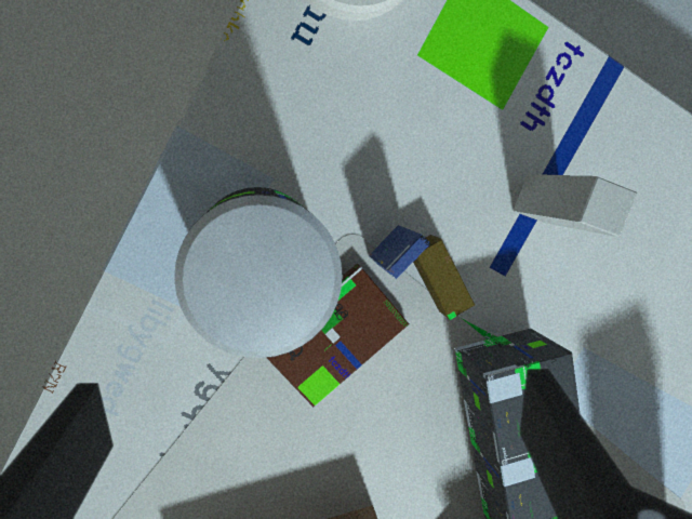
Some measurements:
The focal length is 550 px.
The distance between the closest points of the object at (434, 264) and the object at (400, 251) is 7 mm.
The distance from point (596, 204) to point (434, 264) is 99 mm.
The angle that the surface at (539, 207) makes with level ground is 90°.
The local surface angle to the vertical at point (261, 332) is 90°.
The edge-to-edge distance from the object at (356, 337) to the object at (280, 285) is 13 mm.
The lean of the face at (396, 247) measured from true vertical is 0°.
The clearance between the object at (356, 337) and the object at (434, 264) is 23 mm.
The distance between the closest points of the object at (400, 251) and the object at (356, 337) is 9 mm.
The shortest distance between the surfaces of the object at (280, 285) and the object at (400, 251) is 34 mm.
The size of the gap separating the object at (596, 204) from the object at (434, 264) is 58 mm.
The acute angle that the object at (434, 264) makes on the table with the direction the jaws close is 63°.
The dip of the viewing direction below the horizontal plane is 77°.
